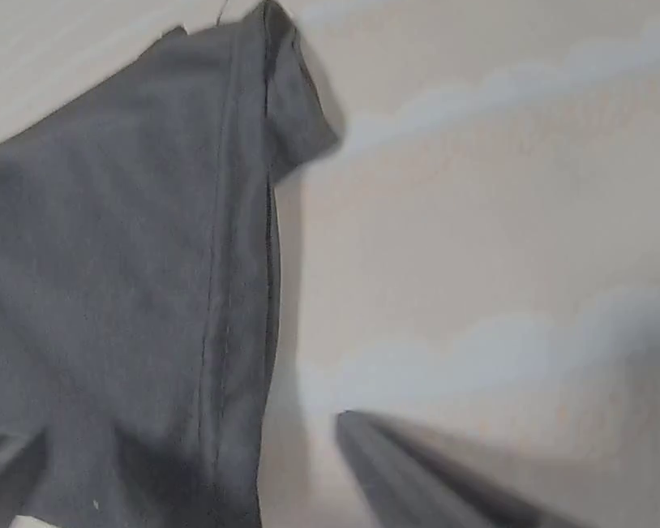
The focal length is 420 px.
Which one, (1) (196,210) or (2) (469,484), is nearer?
(2) (469,484)

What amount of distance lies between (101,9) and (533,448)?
37.6 cm

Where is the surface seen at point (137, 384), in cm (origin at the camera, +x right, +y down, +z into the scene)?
(-5.6, 3.8, 11.8)

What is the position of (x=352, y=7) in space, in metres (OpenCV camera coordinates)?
(0.016, -0.108, 0.166)

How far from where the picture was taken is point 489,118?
0.127m

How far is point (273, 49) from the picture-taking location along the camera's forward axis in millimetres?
151

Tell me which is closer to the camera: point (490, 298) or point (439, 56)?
point (490, 298)

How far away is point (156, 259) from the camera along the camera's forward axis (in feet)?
0.433

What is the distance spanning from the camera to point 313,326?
11.9 centimetres

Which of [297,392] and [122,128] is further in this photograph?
[122,128]

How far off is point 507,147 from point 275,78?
8.1 centimetres

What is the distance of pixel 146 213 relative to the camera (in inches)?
5.46

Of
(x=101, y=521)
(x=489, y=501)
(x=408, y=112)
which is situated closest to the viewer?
(x=489, y=501)

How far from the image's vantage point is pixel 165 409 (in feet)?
0.372

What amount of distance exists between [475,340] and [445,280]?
17 mm

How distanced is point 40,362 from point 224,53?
5.71 inches

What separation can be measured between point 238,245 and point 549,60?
115mm

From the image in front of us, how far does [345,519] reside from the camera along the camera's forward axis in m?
0.097

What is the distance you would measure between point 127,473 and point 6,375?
7.6 cm

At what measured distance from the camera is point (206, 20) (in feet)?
0.657

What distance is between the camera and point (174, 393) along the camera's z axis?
114mm

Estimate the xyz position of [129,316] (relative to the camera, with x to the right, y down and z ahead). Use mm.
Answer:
(-64, 19, 126)

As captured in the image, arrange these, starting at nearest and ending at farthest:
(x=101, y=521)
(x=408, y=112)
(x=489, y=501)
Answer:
(x=489, y=501) < (x=101, y=521) < (x=408, y=112)
